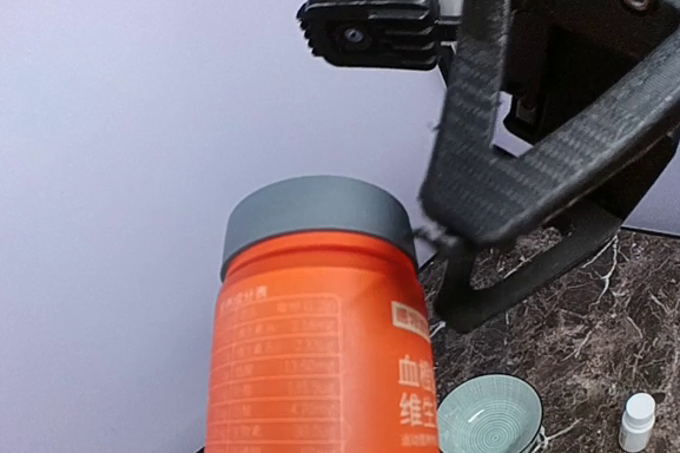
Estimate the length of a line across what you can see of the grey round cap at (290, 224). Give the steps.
True size ~ 4.3 cm
Endpoints: (226, 230), (407, 216)
Size in pixels = sqrt((407 - 226)**2 + (230 - 216)**2) = 182 px
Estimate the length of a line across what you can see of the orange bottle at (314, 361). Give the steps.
True size ~ 4.6 cm
Endpoints: (212, 361), (431, 361)
Size in pixels = 431 - 212 = 219 px
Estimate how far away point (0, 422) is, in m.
0.443
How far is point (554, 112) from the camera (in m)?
0.120
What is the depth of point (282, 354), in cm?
7.1
